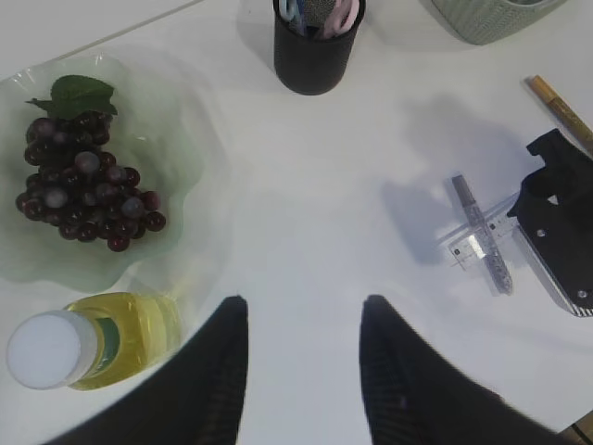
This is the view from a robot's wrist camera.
(1) In the direction the fingers point, how far is the bottle cap ahead of the jaws? (Unit: inches)
Solution: 3.8
(2) Horizontal and vertical move so the jaws point at the pen holder at pixel (309, 65)? (Unit: inches)
Solution: right by 0.3; up by 1.7
(3) What offset, measured in the gripper's frame, separates the fingertips from the scissors at pixel (340, 19)? (Unit: inches)
Solution: right by 1.3; up by 3.2; forward by 13.2
(4) Is the bottle cap higher or lower than the gripper's aim point in the wrist camera, and by what distance? (Unit: inches)
Solution: down by 3.2
(5) How far forward must the end effector still travel before its fingertips draw even with the pen holder at pixel (309, 65)? (Unit: inches)
Solution: 14.2
(6) Compared with the jaws, is the bottle cap on the left or the right?
Solution: left
